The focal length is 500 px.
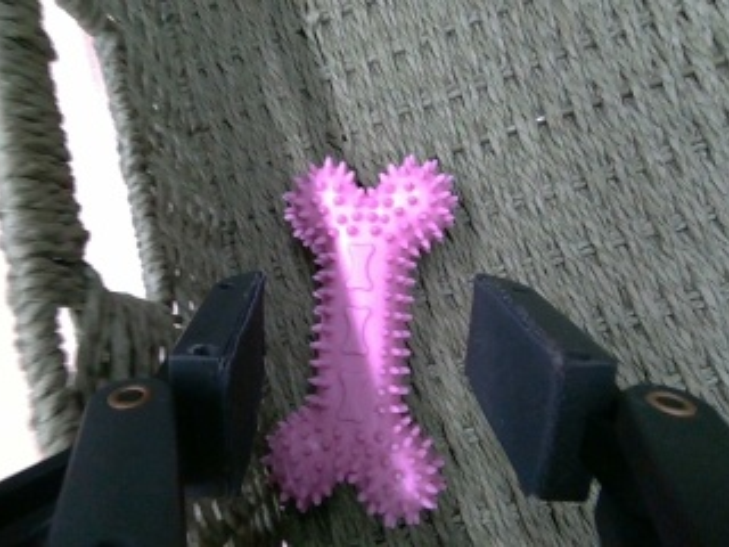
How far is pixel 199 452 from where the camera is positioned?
0.070 m

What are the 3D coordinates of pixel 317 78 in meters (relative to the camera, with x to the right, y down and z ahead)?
(-0.019, -0.079, 0.199)

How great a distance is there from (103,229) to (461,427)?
0.168 metres

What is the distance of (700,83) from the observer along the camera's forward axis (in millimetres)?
184

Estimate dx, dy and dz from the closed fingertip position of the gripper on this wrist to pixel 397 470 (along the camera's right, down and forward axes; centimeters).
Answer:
(1.1, 5.2, 3.6)

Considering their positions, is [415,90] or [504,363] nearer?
[504,363]

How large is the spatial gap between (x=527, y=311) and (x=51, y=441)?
0.246 ft

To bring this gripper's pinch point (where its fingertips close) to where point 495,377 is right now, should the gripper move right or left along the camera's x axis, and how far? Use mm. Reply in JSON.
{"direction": "right", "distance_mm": 26}

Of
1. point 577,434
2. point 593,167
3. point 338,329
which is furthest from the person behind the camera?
point 593,167

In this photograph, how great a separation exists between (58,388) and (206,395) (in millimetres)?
26

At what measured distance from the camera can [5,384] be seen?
0.204 meters

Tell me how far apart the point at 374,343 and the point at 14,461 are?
17.0 centimetres

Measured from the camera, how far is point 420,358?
0.594 ft

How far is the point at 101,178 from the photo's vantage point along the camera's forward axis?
21.1 centimetres

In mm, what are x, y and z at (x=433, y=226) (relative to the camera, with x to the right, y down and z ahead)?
(22, -15, 162)

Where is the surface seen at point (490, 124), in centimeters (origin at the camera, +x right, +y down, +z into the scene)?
(4.7, -5.6, 19.0)

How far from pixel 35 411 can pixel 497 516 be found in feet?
0.501

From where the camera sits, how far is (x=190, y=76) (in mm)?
204

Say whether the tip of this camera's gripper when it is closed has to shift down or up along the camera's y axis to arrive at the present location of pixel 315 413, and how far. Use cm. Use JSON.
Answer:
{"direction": "down", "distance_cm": 3.9}

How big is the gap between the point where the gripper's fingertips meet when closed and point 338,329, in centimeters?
4.8

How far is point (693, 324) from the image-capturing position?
174 mm

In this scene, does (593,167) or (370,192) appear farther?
(593,167)

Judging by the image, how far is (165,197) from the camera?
141mm

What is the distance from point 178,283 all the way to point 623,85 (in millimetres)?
170

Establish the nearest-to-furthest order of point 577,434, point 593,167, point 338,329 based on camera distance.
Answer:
point 577,434 < point 338,329 < point 593,167

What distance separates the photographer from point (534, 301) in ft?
0.305

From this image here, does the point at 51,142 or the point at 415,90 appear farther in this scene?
the point at 415,90
